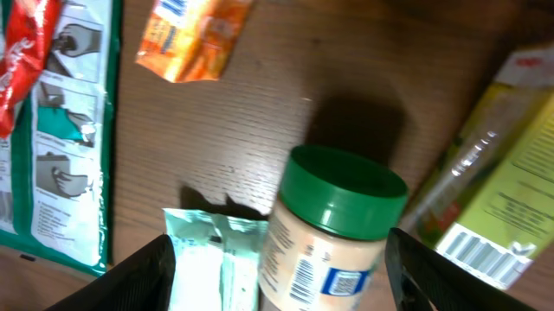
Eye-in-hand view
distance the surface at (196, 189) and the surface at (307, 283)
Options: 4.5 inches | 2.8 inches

4.5 inches

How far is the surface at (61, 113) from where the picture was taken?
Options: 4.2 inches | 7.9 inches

7.9 inches

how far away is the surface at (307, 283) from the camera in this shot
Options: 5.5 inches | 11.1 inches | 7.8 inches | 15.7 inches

5.5 inches

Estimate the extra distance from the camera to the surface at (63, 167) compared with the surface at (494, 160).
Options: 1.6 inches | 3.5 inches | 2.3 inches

3.5 inches

